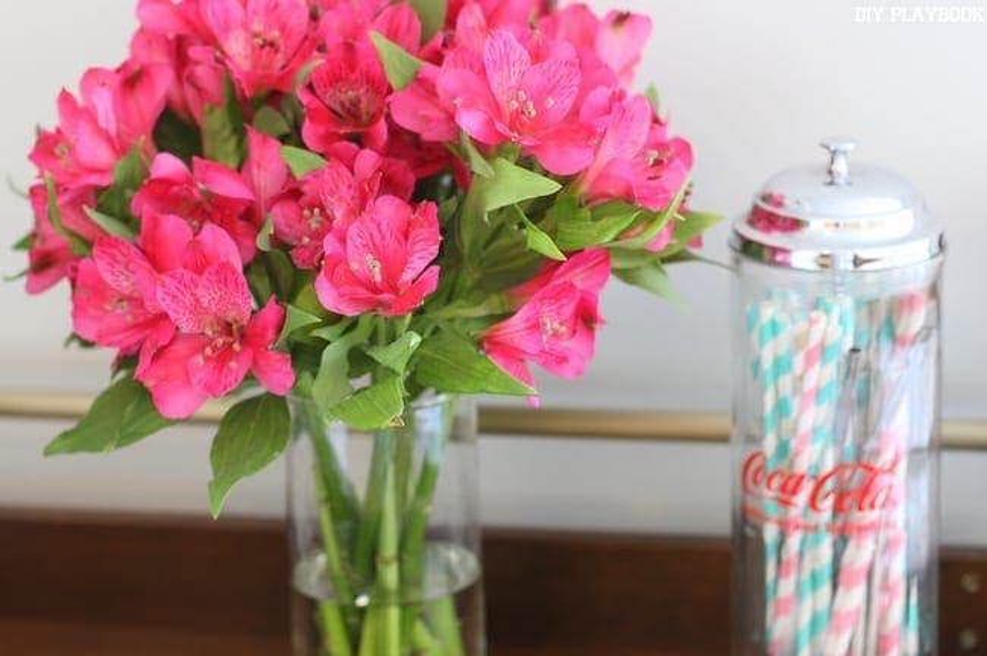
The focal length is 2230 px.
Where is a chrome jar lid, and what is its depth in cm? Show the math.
Pixel: (838, 217)
Endpoints: (738, 219), (940, 225)
Size in the image = √((940 − 738)² + (225 − 219)²) = 202 px
Physical size ≈ 9.4 cm
Depth = focal length × physical size ÷ size in the image = 2230 × 9.4 ÷ 202 = 103.8 cm
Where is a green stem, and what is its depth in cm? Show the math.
Pixel: (422, 518)
Endpoints: (404, 624), (450, 401)
Size in the image = √((450 − 404)² + (624 − 401)²) = 228 px
Physical size ≈ 11.0 cm
Depth = focal length × physical size ÷ size in the image = 2230 × 11.0 ÷ 228 = 107.6 cm
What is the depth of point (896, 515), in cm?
105.5
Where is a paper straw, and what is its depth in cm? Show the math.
Pixel: (825, 463)
Endpoints: (810, 652), (840, 299)
Size in the image = √((840 − 810)² + (652 − 299)²) = 354 px
Physical size ≈ 16.7 cm
Depth = focal length × physical size ÷ size in the image = 2230 × 16.7 ÷ 354 = 105.2 cm
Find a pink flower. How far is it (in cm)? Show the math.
Pixel: (135, 283)
Endpoints: (81, 336), (214, 227)
Size in the image = √((214 − 81)² + (336 − 227)²) = 172 px
Physical size ≈ 7.5 cm
Depth = focal length × physical size ÷ size in the image = 2230 × 7.5 ÷ 172 = 97.2 cm
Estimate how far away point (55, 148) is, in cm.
102.5
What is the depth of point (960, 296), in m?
1.184
